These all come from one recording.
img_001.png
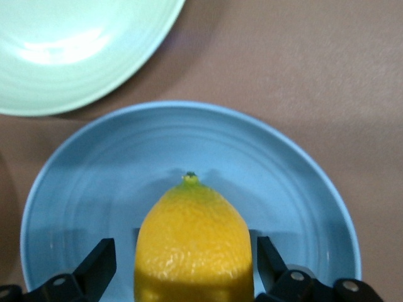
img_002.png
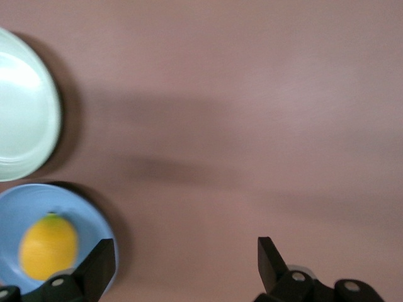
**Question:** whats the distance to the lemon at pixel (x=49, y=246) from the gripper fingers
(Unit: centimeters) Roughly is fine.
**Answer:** 24 cm

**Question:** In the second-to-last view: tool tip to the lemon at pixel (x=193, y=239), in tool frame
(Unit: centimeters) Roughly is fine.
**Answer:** 1 cm to the right, then 3 cm up, then 6 cm back

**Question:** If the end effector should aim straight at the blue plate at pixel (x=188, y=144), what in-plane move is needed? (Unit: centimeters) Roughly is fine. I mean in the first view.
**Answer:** 0 cm to the right, then 7 cm up

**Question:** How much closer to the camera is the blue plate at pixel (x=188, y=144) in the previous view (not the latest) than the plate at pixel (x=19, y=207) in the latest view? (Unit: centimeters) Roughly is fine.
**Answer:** 21 cm

